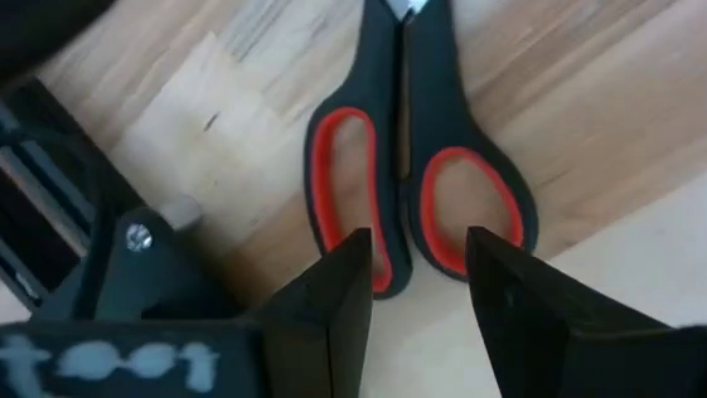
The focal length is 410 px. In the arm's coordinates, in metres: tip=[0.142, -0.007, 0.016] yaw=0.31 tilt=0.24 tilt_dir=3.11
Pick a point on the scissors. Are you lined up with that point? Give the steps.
Scissors: pixel (412, 151)
Where the gripper would land: (434, 215)
Error right in the image ≈ -0.007 m
Error up in the image ≈ 0.021 m
Image right, in the arm's axes = (cos(yaw), sin(yaw)) = (cos(0.31), sin(0.31)) = (0.952, 0.305)
Image up, in the arm's axes = (-sin(yaw), cos(yaw)) = (-0.305, 0.952)
Move = error right × image right + error up × image up = -0.007 × (0.952, 0.305) + 0.021 × (-0.305, 0.952) = (-0.013, 0.018) m
Target = tip + move = (0.142, -0.007) + (-0.013, 0.018) = (0.129, 0.011) m
Distance to move = √((-0.013)² + 0.018²) = 0.022 m
Lined up (within 0.02 m)? 0.022 ≥ 0.02, so no
